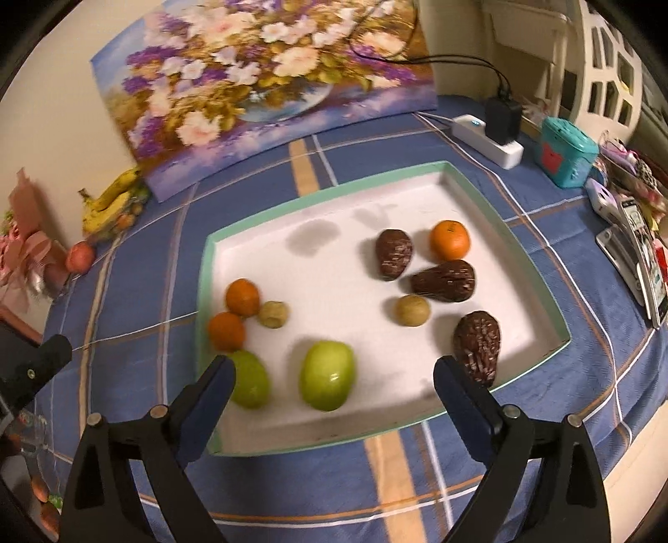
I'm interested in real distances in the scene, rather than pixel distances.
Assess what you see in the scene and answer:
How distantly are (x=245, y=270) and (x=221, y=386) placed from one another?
0.633 ft

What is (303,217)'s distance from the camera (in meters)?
0.28

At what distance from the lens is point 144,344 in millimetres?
252

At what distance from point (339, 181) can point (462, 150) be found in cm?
19.9

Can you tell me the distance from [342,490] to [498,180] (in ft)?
1.20

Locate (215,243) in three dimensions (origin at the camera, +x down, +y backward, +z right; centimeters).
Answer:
(-5.1, -27.4, -13.7)

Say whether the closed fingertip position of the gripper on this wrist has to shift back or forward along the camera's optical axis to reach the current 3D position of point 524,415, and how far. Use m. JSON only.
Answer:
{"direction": "back", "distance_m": 0.070}

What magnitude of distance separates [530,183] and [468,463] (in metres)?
0.34

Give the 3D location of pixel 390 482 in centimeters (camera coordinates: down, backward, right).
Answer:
(14.0, -14.2, 4.2)

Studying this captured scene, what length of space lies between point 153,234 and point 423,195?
17.07 inches

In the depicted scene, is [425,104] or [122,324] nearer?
[122,324]

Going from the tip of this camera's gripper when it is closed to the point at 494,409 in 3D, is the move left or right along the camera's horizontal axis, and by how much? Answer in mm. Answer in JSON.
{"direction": "right", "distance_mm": 52}

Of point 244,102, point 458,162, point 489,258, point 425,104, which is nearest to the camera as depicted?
point 489,258

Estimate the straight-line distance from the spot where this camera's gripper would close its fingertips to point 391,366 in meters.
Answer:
0.08

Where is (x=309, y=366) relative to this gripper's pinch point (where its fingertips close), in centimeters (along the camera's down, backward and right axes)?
(1.7, -3.9, -1.7)

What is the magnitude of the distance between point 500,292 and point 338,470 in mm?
200

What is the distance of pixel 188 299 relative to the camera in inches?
10.62

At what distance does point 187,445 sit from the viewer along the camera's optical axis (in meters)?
0.06

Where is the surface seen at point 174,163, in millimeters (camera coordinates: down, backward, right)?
(-235, -378, -302)

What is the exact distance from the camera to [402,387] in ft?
0.58

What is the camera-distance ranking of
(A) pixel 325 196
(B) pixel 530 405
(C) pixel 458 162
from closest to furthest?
(B) pixel 530 405 < (A) pixel 325 196 < (C) pixel 458 162

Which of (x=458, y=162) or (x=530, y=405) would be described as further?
(x=458, y=162)

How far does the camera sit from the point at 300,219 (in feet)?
0.93

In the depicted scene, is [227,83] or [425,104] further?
[425,104]

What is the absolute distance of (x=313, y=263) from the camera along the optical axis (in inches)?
9.90

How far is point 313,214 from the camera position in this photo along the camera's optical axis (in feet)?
0.92

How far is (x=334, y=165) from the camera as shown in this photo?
0.33 metres
